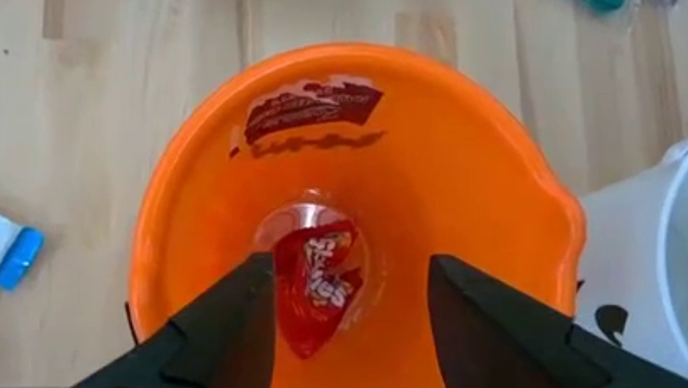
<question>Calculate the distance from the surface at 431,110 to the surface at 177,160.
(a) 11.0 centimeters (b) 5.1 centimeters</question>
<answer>(a)</answer>
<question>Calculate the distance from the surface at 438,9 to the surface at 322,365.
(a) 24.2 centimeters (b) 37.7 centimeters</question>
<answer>(a)</answer>
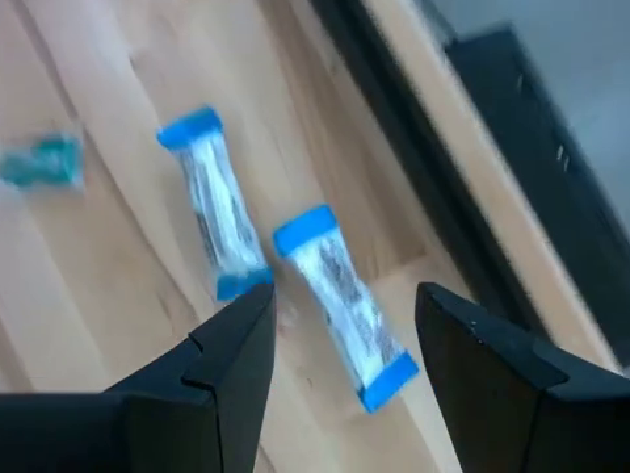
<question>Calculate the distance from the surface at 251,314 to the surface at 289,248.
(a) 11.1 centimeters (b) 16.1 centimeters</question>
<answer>(a)</answer>
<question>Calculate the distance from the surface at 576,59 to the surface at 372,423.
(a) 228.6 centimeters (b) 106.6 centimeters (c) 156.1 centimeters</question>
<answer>(b)</answer>
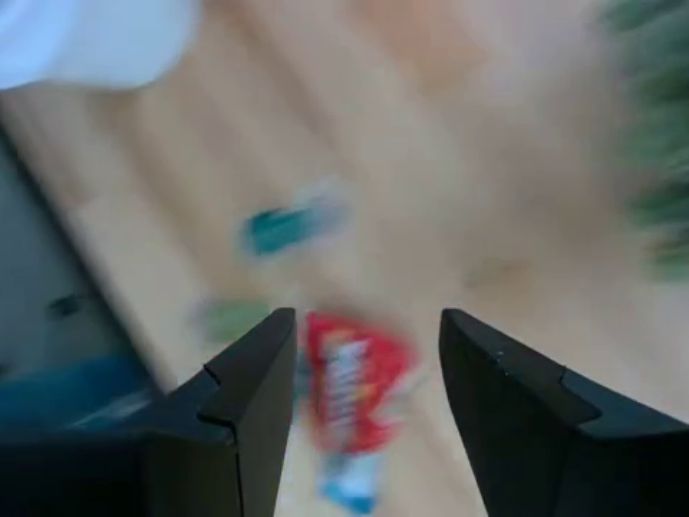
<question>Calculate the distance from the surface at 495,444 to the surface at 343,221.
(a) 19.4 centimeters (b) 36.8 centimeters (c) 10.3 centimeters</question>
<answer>(a)</answer>
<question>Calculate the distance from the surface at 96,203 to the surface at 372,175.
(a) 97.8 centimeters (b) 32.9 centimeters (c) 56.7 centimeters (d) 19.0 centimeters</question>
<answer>(d)</answer>
